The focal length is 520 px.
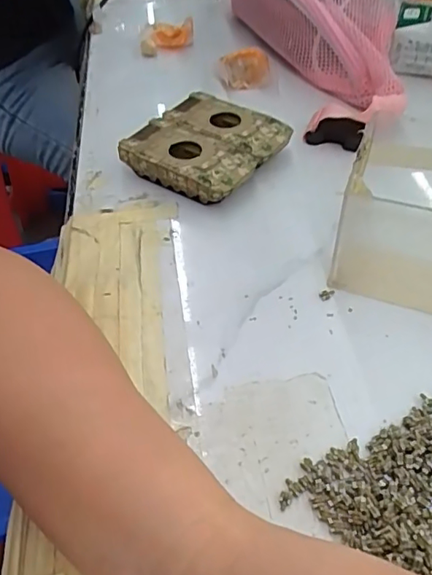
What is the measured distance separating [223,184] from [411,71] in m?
0.265

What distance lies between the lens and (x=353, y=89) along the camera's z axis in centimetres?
45.8

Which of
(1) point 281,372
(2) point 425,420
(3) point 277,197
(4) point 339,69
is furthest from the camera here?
(4) point 339,69

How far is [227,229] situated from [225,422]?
15.0 centimetres

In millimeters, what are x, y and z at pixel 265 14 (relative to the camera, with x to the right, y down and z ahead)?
(49, -275, 534)

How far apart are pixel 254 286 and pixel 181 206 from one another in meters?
0.094

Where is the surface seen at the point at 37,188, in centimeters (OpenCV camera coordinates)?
(-52.1, -28.9, 151.6)

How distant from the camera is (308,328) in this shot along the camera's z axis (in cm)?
30.3

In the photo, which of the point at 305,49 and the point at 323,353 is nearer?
the point at 323,353

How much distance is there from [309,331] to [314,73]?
0.983ft

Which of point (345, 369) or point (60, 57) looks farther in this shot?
point (60, 57)

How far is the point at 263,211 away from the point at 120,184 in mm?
110

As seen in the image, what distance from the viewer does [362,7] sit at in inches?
19.22

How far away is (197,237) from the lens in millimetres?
356

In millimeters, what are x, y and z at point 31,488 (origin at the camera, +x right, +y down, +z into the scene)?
(-68, 74, 187)

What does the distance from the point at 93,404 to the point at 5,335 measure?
6.1 cm

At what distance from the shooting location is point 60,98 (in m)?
0.918

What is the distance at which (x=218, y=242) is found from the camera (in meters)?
0.354

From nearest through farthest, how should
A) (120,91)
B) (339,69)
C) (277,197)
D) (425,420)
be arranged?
(425,420), (277,197), (339,69), (120,91)

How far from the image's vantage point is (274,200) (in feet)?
1.266

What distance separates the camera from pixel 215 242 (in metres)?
0.354

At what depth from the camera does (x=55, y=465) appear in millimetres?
180

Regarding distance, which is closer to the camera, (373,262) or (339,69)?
(373,262)
